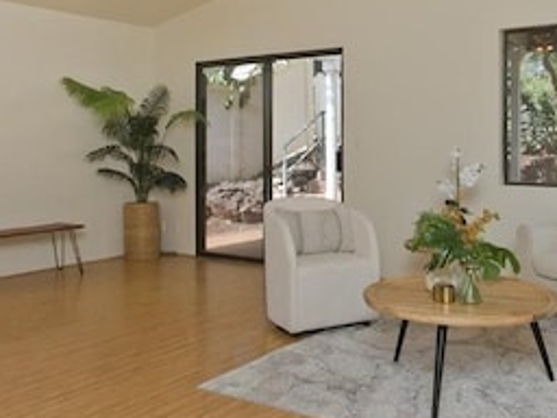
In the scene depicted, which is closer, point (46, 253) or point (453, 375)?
point (453, 375)

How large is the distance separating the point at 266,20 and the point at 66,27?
6.95 feet

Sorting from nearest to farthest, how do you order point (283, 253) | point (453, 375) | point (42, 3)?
point (453, 375)
point (283, 253)
point (42, 3)

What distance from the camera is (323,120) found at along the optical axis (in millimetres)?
6587

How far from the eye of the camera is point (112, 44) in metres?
7.35

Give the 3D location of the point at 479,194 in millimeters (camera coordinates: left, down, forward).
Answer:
(-1788, -135, 5546)

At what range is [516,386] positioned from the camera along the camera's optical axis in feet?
11.1

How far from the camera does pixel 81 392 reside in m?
3.61

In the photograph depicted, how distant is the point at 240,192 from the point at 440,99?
2.66 meters

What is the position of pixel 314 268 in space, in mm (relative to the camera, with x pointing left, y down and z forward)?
(-257, 380, 4329)

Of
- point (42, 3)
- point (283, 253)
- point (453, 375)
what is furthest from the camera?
point (42, 3)

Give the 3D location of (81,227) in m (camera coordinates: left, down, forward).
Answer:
(1.94, 0.15, 6.76)

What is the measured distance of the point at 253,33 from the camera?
22.5 feet

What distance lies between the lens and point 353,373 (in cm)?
367

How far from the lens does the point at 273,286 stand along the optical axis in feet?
14.9

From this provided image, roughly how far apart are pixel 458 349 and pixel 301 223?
1403 millimetres

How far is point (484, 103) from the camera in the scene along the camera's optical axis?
5.41 m

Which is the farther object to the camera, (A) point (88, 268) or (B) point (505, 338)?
(A) point (88, 268)

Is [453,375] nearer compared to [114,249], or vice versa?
[453,375]

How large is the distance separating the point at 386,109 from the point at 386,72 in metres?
0.35

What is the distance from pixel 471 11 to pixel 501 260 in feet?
9.61

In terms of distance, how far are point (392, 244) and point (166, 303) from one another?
2129 mm

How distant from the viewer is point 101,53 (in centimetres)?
726
